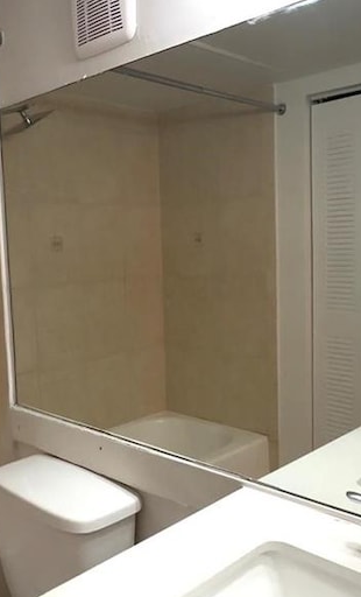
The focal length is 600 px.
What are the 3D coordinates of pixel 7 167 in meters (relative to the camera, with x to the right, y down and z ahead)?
(-0.53, -0.39, 1.84)

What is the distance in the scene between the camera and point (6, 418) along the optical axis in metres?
1.90

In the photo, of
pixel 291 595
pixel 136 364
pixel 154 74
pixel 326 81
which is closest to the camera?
pixel 291 595

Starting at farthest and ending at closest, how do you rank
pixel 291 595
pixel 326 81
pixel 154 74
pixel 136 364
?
pixel 136 364
pixel 154 74
pixel 326 81
pixel 291 595

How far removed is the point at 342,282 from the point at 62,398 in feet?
3.17

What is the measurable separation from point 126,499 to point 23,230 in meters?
0.89

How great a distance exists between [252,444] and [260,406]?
93 mm

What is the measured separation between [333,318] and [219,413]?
1.35 ft

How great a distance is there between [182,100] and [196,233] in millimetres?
322

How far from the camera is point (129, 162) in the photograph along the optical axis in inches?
68.0

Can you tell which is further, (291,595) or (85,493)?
(85,493)

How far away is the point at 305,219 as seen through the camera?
1.28 meters

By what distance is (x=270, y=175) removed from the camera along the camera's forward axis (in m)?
1.37

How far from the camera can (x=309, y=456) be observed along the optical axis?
124 cm

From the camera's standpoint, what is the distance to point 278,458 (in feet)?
4.21

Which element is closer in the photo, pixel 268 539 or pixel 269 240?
pixel 268 539

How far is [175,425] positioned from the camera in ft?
5.14

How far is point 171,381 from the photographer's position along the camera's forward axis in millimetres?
1632

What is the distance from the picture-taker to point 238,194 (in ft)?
4.81

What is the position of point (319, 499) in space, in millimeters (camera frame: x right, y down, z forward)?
(267, 387, 1131)

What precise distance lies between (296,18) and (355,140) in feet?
0.82

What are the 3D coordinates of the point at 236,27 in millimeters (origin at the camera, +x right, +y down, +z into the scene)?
(109, -529, 1240)

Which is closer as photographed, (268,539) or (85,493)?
(268,539)
